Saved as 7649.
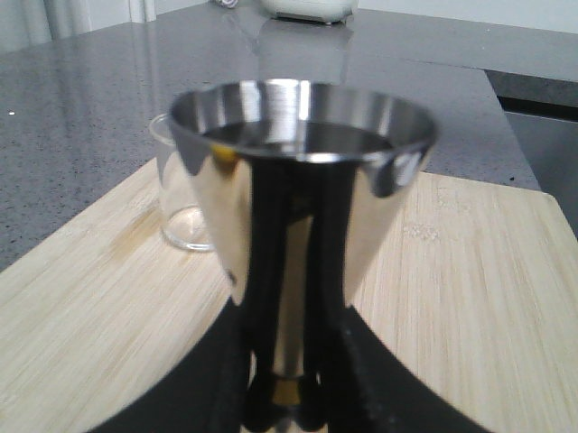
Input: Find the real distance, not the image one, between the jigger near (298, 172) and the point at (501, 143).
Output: 44.5 centimetres
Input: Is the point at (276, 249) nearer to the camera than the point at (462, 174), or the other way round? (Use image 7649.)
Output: The point at (276, 249)
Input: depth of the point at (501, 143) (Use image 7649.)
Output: 44.6 centimetres
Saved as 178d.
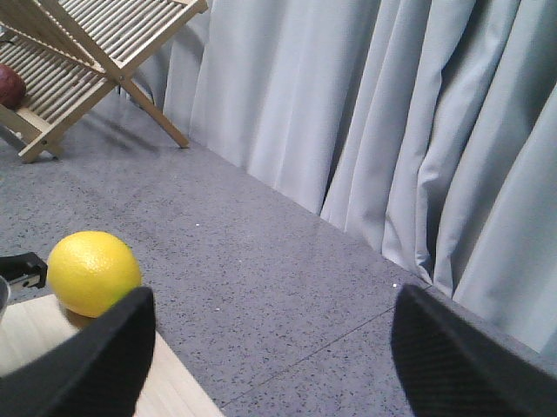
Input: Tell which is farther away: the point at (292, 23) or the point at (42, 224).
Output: The point at (292, 23)
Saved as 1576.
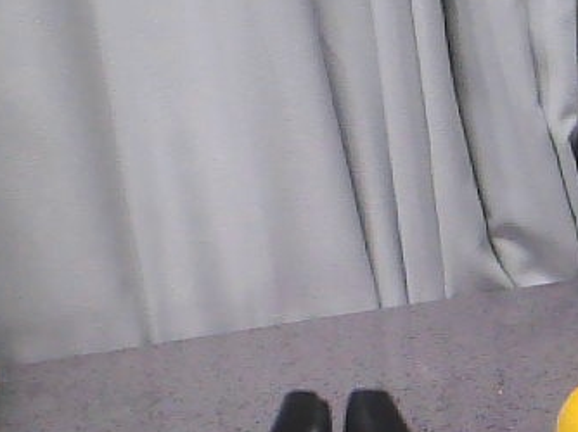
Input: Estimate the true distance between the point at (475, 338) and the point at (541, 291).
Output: 11.1 centimetres
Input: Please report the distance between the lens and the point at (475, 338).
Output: 63.2 centimetres
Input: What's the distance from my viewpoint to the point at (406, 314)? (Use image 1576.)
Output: 70.9 centimetres
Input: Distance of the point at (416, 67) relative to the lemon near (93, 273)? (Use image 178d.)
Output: 43.3 centimetres
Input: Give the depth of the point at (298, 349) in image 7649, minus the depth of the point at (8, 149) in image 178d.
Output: -58.7 centimetres
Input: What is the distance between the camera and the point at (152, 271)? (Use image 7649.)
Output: 21.4 centimetres
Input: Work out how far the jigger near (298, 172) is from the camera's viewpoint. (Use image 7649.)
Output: 5.7 centimetres
